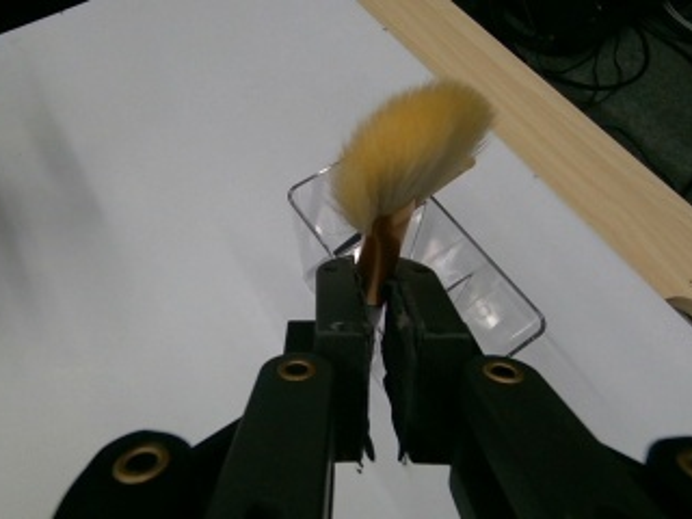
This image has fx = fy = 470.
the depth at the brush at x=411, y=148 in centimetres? 9.0cm
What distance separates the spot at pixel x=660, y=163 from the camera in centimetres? 131.4cm
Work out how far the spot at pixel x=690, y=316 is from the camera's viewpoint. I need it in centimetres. 34.6cm
